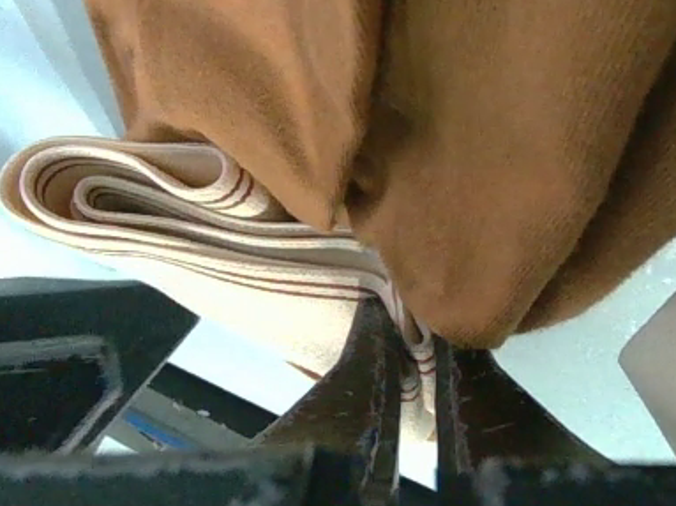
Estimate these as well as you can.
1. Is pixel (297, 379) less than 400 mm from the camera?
yes
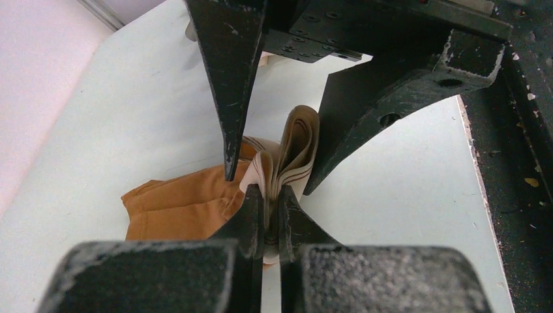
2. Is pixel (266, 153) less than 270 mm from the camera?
yes
